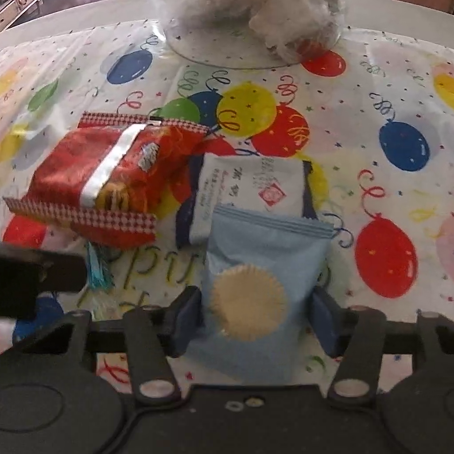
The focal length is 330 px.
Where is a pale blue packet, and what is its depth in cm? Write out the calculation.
Position in the image: (258, 292)
Opposite edges: (203, 286), (305, 305)
Size in the image = sqrt((305 - 203)^2 + (305 - 286)^2) = 104 px
True size: about 4.4 cm
Depth = focal length * true size / size in the image = 330 * 4.4 / 104 = 14.0 cm
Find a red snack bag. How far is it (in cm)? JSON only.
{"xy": [108, 177], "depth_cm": 16.4}
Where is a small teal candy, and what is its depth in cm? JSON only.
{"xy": [99, 270], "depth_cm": 16.6}
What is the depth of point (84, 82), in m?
0.268
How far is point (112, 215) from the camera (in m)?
0.155
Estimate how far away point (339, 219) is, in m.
0.189
